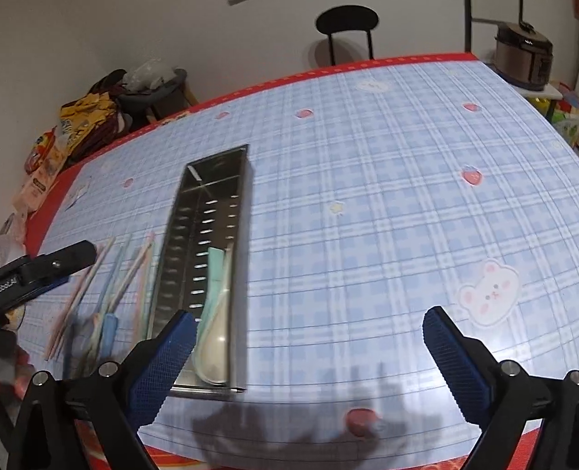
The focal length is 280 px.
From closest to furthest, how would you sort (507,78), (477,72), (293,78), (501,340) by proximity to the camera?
(501,340) < (477,72) < (293,78) < (507,78)

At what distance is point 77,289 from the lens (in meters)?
0.356

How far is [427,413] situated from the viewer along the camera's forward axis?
16.2 centimetres

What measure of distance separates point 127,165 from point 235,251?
1.442 ft

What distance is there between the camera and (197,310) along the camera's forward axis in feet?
0.897

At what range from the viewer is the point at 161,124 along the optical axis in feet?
1.950

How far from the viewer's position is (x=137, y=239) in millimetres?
371

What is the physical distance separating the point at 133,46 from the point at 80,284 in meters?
1.247

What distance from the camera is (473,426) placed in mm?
141

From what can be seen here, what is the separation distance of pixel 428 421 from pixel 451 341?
0.462 ft

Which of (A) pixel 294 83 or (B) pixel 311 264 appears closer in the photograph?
(B) pixel 311 264

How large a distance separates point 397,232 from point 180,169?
358 mm

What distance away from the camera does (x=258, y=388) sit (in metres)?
0.213

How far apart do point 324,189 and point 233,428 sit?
0.867 ft

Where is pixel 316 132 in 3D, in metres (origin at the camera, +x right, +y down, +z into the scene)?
(0.038, -0.148, 0.387)

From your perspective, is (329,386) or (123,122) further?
(123,122)

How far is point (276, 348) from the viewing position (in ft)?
0.753

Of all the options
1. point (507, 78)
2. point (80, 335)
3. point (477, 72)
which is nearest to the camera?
point (80, 335)

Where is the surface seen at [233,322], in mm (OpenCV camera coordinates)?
(-47, 72, 220)

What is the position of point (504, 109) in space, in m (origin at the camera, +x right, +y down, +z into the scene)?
(0.333, -0.197, 0.311)

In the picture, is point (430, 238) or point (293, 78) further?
point (293, 78)

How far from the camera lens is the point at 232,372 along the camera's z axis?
0.626ft

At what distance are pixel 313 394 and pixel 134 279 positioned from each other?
266 millimetres
